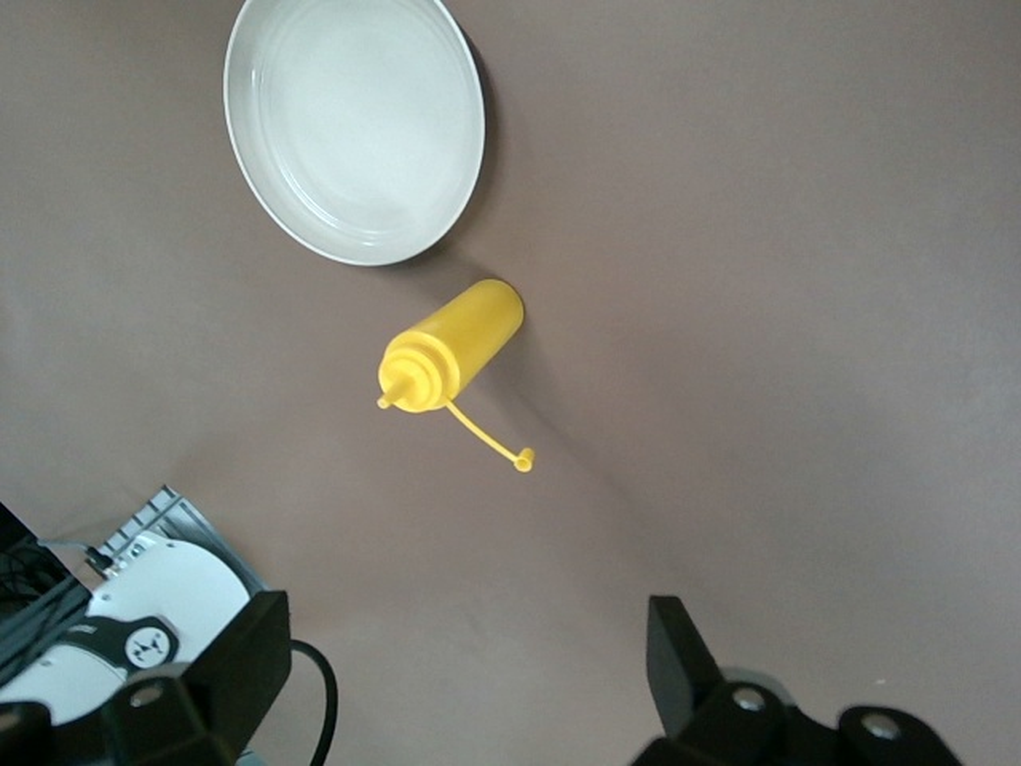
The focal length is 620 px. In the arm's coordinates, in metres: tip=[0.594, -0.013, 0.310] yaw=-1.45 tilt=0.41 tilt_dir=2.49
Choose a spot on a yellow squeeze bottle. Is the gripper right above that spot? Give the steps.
Yellow squeeze bottle: at (434, 358)
Spot straight below the gripper: (619, 302)
Offset right in the image: about -0.084 m
Offset up in the image: about 0.000 m
Image right, in the arm's axes = (cos(yaw), sin(yaw)) = (cos(-1.45), sin(-1.45)) = (0.121, -0.993)
Image up, in the arm's axes = (-sin(yaw), cos(yaw)) = (0.993, 0.121)
Move = offset right * image right + offset up * image up = -0.084 * (0.121, -0.993) + 0.000 * (0.993, 0.121) = (-0.010, 0.083) m
Target = tip + move = (0.594, -0.013) + (-0.010, 0.083) = (0.584, 0.070) m
Length of the move = sqrt((-0.010)^2 + 0.083^2) = 0.084 m
Lined up (within 0.02 m)? 0.084 >= 0.02, so no
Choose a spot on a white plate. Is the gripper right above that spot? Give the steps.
White plate: at (353, 96)
Spot straight below the gripper: (619, 302)
Offset right in the image: about -0.194 m
Offset up in the image: about 0.138 m
Image right, in the arm's axes = (cos(yaw), sin(yaw)) = (cos(-1.45), sin(-1.45)) = (0.121, -0.993)
Image up, in the arm's axes = (-sin(yaw), cos(yaw)) = (0.993, 0.121)
Move = offset right * image right + offset up * image up = -0.194 * (0.121, -0.993) + 0.138 * (0.993, 0.121) = (0.114, 0.209) m
Target = tip + move = (0.594, -0.013) + (0.114, 0.209) = (0.708, 0.196) m
Length of the move = sqrt(0.114^2 + 0.209^2) = 0.238 m
Lined up (within 0.02 m)? 0.238 >= 0.02, so no
